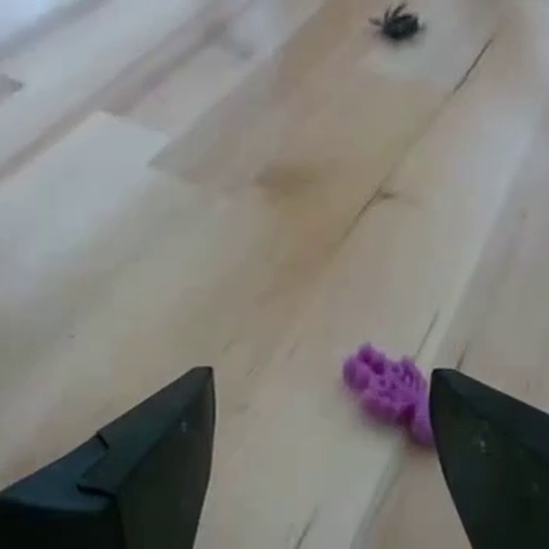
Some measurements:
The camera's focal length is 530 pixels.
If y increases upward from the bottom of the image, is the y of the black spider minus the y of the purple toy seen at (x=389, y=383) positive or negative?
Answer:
positive
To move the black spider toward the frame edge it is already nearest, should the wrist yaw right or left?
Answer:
left
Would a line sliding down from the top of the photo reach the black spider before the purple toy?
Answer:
yes
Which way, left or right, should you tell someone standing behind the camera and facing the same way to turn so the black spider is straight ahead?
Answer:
right
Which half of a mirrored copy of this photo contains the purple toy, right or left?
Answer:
left
